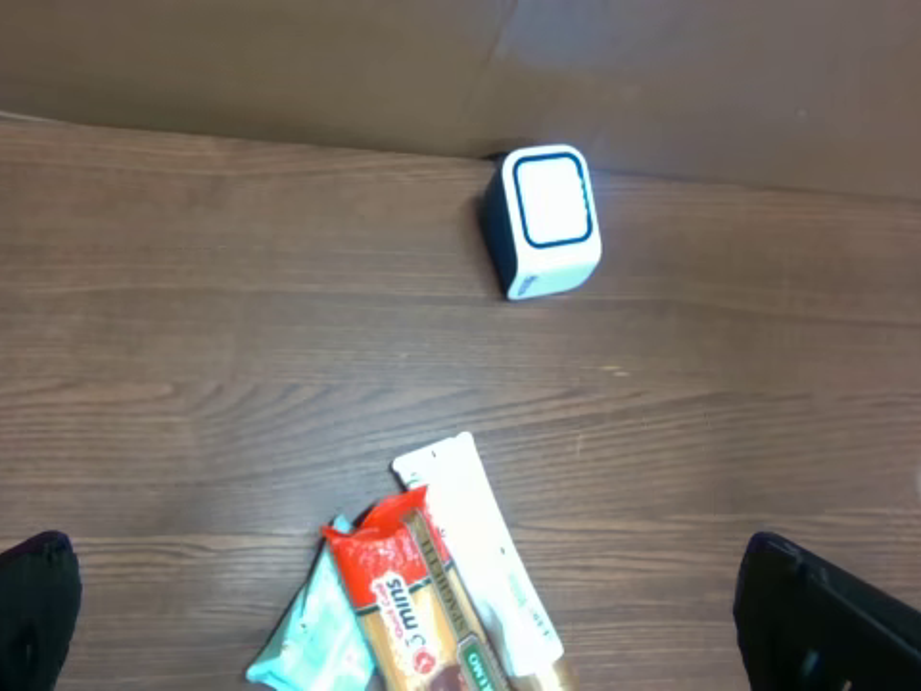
- What's the sideways correction so the jaws line up with the orange-ended snack packet at (x=419, y=620)?
- right: 0.6 in
- Is the orange-ended snack packet at (x=419, y=620) still farther away than 4.8 in along the line the tool tip is pointing? True or false?
- true
- Operator here: in the gripper camera, should I jog up or down to aim at the orange-ended snack packet at (x=419, y=620)?
- down
